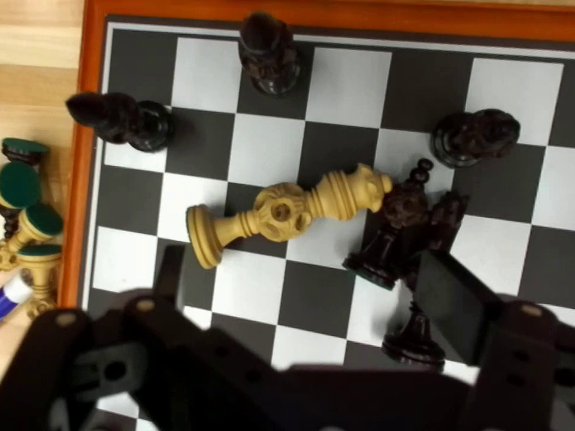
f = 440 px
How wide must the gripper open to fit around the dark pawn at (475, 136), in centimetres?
roughly 2.0cm

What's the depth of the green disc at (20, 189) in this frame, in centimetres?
About 27.3cm from the camera.

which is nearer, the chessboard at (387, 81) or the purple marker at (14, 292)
The chessboard, I think.

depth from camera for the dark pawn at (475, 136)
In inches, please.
Roughly 7.2in.

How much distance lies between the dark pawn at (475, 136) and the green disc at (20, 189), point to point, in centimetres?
It comes to 24.8cm.

